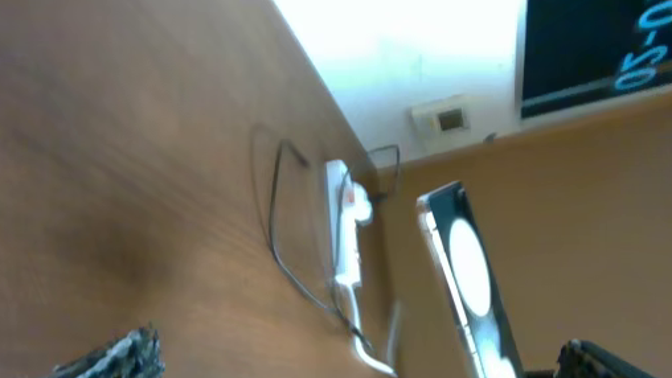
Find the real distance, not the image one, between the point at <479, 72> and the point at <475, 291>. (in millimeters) About 683mm, straight-line.
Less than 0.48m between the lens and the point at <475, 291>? Yes
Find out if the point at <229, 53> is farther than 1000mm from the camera No
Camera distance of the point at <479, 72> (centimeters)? Close to 82.5cm.
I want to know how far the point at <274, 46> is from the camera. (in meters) Close to 0.629m.
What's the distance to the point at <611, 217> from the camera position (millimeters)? That's 860mm.
